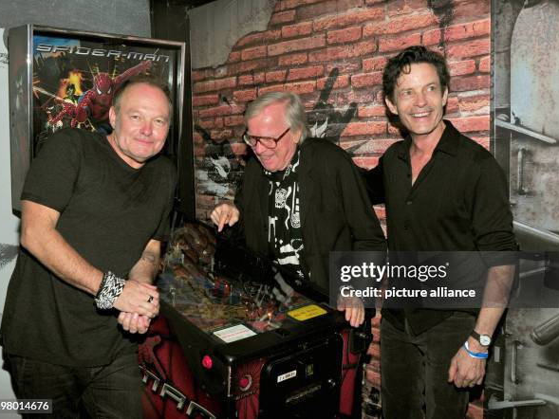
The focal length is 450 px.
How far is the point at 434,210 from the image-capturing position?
173 cm

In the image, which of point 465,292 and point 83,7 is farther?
point 83,7

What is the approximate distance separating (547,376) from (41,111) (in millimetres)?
2723

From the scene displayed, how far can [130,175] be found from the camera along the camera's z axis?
1755 mm

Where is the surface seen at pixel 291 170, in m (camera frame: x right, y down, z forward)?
(0.06, -0.18, 2.07)

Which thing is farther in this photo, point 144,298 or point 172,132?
point 172,132

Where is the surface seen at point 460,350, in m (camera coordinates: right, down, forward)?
(0.67, 0.52, 1.66)

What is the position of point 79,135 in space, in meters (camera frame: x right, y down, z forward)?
(-0.75, -0.28, 1.67)

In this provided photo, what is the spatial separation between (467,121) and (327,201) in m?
0.78

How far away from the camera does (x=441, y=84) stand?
1.78 meters

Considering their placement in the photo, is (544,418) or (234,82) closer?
(544,418)

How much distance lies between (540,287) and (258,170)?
138cm

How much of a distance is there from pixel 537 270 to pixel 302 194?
1.10 m

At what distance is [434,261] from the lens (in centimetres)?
178

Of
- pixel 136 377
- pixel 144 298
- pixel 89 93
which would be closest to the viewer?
pixel 144 298

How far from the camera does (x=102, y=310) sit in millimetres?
1704

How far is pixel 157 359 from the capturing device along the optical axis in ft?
5.65

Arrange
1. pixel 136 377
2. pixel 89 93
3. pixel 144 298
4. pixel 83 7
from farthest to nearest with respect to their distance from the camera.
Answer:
pixel 83 7 > pixel 89 93 > pixel 136 377 > pixel 144 298

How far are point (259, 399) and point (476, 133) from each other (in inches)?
61.0

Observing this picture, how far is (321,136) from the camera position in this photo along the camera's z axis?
8.97 feet

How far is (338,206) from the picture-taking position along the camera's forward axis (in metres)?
2.01

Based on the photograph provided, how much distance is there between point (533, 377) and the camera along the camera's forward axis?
81.4 inches

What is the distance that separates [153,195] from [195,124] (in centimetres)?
187
